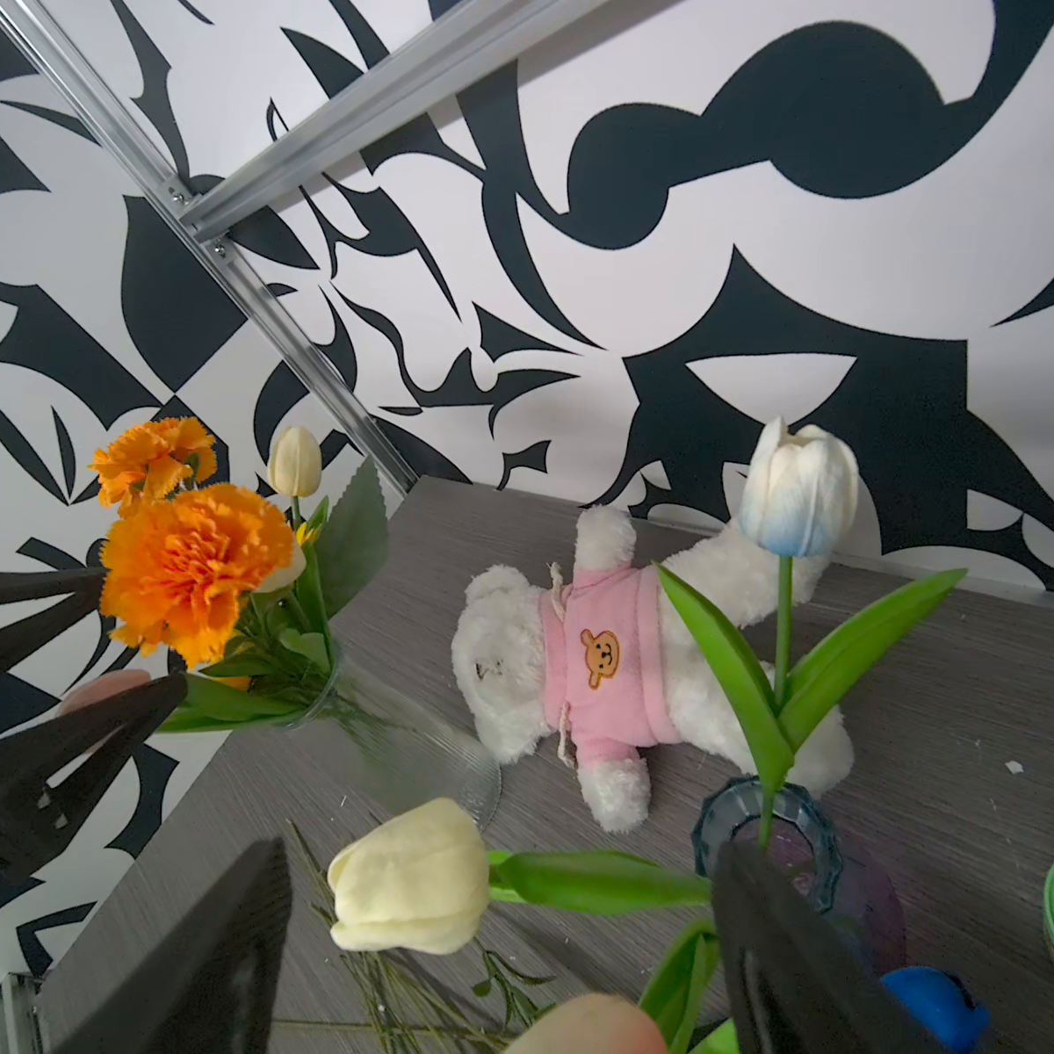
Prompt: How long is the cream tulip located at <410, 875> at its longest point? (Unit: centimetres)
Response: 4.3 centimetres

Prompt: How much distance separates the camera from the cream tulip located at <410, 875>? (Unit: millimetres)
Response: 155 millimetres

